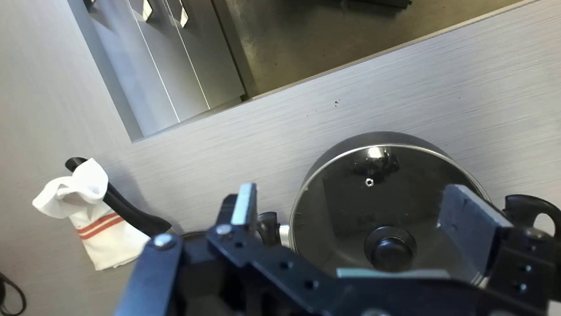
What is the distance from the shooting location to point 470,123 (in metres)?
0.466

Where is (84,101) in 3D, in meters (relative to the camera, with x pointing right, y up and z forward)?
(-0.333, 0.096, 0.580)

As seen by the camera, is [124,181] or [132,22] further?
[132,22]

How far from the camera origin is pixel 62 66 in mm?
569

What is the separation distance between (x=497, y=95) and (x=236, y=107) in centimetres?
36.8

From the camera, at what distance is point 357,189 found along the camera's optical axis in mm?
428

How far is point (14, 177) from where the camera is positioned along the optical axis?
66.4 centimetres

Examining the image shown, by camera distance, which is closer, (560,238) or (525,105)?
(560,238)

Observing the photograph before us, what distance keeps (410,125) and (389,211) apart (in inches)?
5.31

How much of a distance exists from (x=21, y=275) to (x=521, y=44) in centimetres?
102.2

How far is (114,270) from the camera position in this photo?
2.279 feet

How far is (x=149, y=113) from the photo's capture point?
67.1 centimetres

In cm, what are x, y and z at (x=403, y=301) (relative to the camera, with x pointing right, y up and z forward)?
(3.2, -3.7, 8.7)

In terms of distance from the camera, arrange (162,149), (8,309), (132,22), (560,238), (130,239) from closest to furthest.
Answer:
(560,238), (162,149), (130,239), (132,22), (8,309)

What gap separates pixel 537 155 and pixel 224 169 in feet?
1.504

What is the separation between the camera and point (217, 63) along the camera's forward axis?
1184 millimetres

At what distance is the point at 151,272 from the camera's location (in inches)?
3.69

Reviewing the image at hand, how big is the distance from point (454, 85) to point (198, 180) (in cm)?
41.8

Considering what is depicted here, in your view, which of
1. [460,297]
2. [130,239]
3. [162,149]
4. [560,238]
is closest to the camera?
[460,297]

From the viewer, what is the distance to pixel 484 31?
16.95 inches

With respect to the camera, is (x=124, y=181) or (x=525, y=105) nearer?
(x=525, y=105)

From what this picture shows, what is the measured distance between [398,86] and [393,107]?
0.030 metres

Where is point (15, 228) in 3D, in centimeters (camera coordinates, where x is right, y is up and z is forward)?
(-54.8, -14.7, 71.0)
